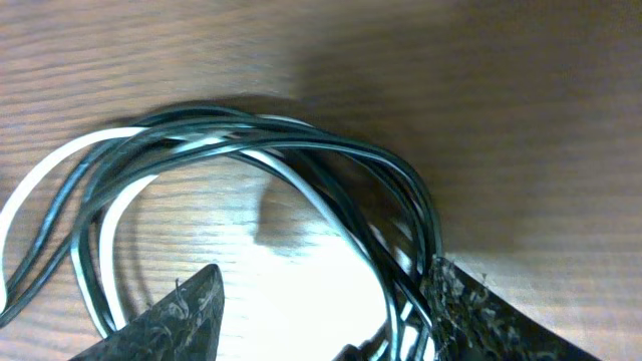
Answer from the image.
is the spot at x=283, y=64 further away than 0.06 m from cam
(A) No (B) Yes
Answer:
B
Figure out whether the spot at x=21, y=313 or the spot at x=419, y=204 is nearer the camera.
(A) the spot at x=419, y=204 (B) the spot at x=21, y=313
Answer:
A
What's the distance from my viewpoint to the spot at x=81, y=185?
(A) 0.072 m (B) 0.040 m (C) 0.231 m (D) 0.129 m
Answer:
D
I want to know how far the spot at x=252, y=90 is from the camera.
(A) 0.106 m (B) 0.057 m
Answer:
A
Work out how far the spot at x=478, y=59 is from the camera's viewpoint.
(A) 0.091 m (B) 0.140 m
Answer:
A
Where along the depth axis is the spot at x=470, y=110, counting from the camera?
(A) 0.056 m (B) 0.160 m (C) 0.095 m (D) 0.033 m
Answer:
C
